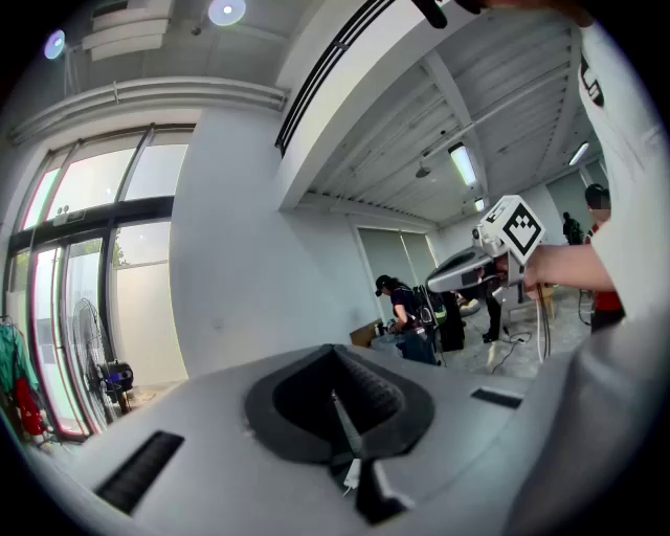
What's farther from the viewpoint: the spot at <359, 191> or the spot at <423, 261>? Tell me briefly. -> The spot at <423, 261>.
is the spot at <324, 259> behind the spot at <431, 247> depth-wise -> no
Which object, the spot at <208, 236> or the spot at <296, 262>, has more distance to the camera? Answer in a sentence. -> The spot at <296, 262> is the more distant one.
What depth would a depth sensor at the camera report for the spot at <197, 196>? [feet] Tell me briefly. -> Around 4 feet.
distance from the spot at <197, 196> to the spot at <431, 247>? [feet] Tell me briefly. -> roughly 19 feet
